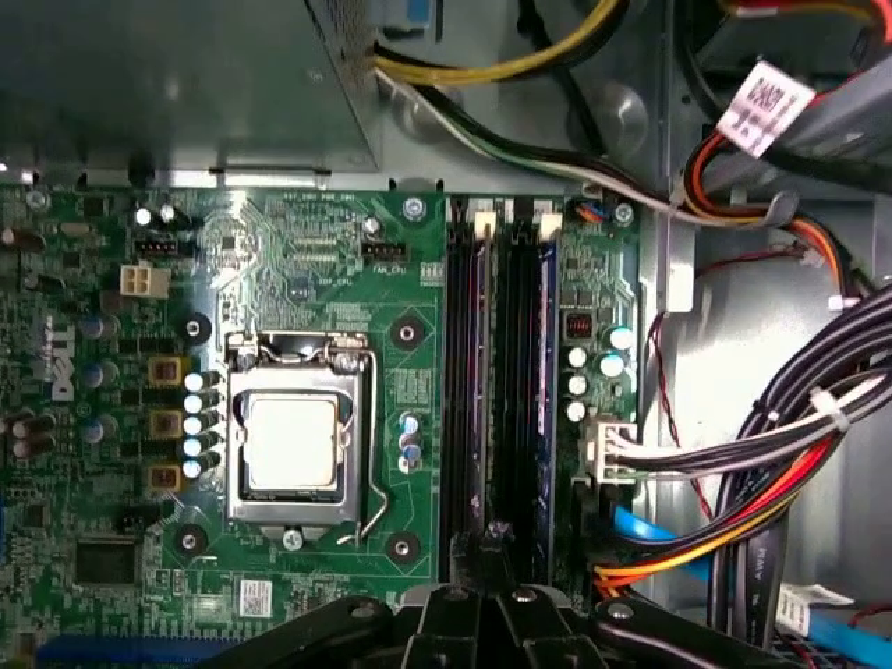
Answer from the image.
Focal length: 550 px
> Can the hand, opened 20 millimeters, get around the processor socket?
no
> Could you tell me how far apart the motherboard near (308, 266) and the processor socket near (294, 439) really are? Tell me briefly.
Looks like 60 millimeters.
